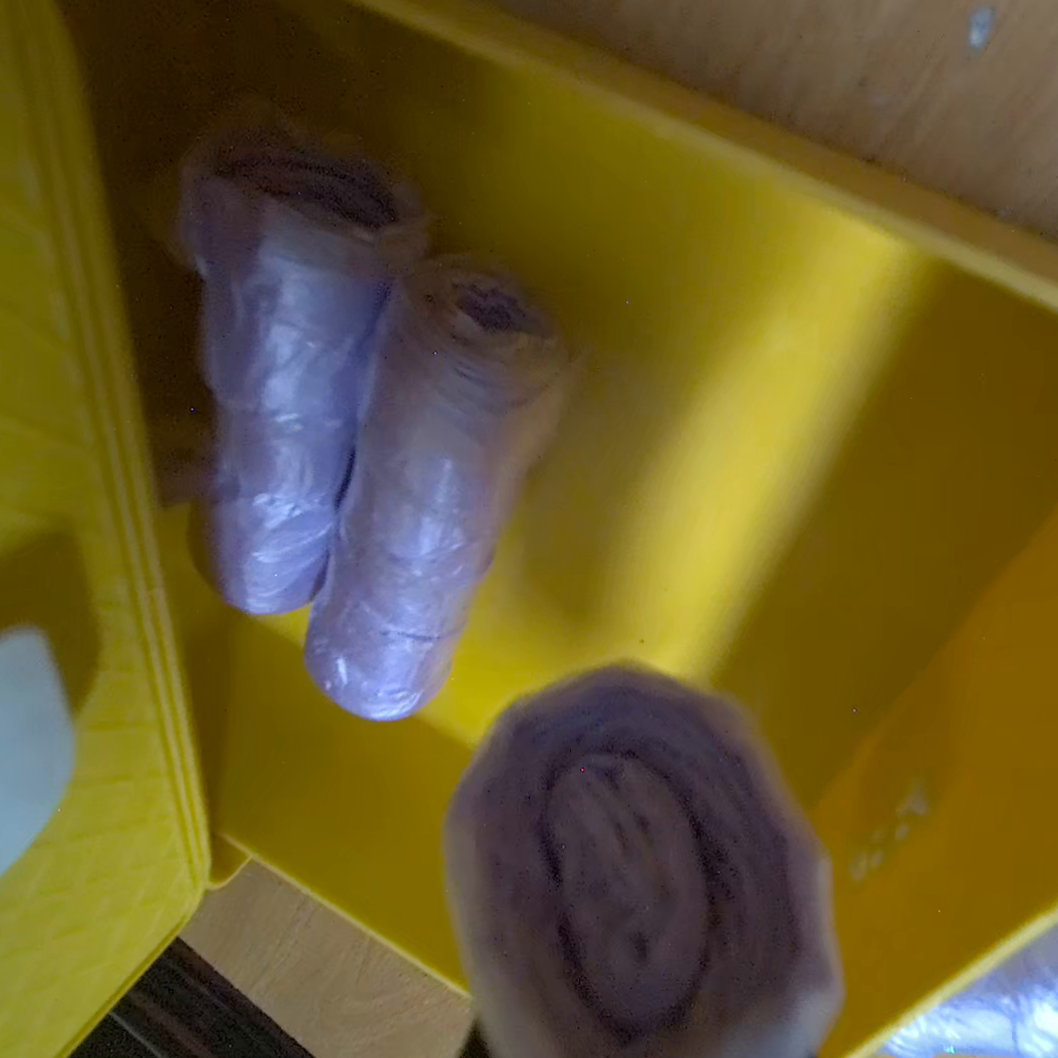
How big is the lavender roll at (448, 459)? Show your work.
True span: about 10.0 cm
Edges: (386, 718), (494, 274)
Span in pixels = sqrt((494 - 386)^2 + (718 - 274)^2) = 457 px
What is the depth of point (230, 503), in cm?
14.4
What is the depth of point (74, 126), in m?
0.08
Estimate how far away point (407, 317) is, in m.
0.11
